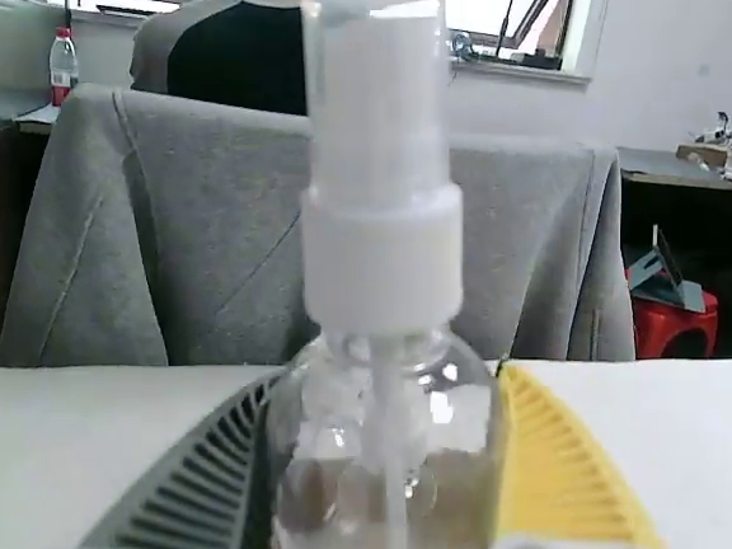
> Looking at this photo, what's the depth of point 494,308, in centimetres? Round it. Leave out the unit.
50
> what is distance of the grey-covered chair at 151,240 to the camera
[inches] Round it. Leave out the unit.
18
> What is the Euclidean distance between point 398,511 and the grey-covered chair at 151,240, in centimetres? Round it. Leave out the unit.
41
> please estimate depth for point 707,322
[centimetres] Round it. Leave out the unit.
136
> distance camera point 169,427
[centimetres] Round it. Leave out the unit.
40
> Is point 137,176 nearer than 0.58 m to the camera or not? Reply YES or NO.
YES
